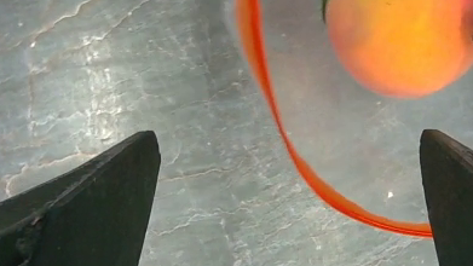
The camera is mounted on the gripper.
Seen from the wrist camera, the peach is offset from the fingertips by 47 mm right.
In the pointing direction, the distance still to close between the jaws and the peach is 64 mm.
